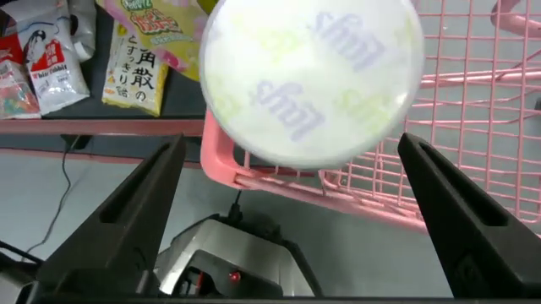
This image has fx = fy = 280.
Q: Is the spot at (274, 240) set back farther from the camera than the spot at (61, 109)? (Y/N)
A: Y
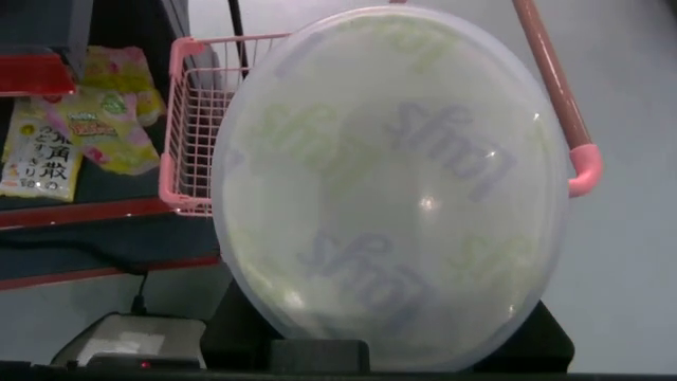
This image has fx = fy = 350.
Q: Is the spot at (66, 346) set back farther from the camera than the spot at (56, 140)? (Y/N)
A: Y
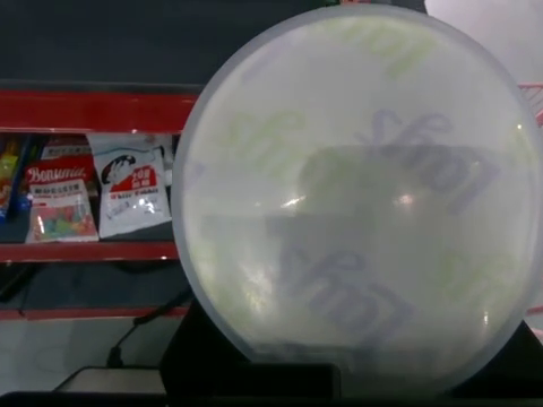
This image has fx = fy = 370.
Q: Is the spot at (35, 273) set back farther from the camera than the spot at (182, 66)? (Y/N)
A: Y
